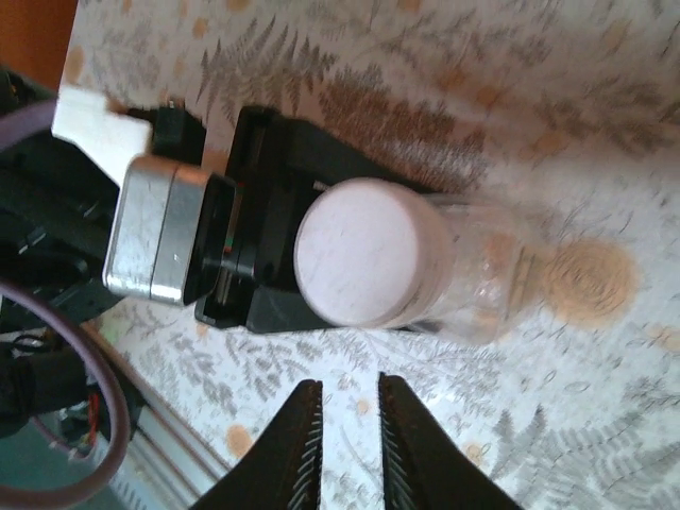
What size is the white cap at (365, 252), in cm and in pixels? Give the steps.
True size ≈ 4.1 cm
Edges: (295, 246), (450, 260)
Apparent size = sqrt((450 - 295)^2 + (260 - 246)^2) = 156 px
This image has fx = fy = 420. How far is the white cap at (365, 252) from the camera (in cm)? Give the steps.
Depth = focal length * true size / apparent size = 420 * 4.1 / 156 = 11.0 cm
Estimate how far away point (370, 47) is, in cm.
29.2
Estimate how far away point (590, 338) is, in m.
0.217
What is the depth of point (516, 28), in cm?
24.0
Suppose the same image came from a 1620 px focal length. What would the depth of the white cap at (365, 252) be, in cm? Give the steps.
Depth = focal length * true size / apparent size = 1620 * 4.1 / 156 = 42.6 cm
